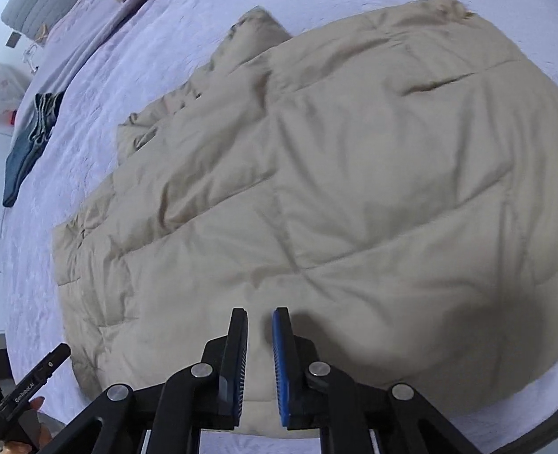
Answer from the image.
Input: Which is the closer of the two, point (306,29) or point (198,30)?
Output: point (306,29)
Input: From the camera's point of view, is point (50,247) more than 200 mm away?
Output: yes
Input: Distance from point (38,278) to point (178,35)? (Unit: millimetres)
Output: 571
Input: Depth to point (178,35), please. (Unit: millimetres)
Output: 319
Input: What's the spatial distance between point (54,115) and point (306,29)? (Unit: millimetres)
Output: 690
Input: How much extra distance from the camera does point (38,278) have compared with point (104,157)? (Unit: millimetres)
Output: 81
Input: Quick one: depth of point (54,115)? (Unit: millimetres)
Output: 502
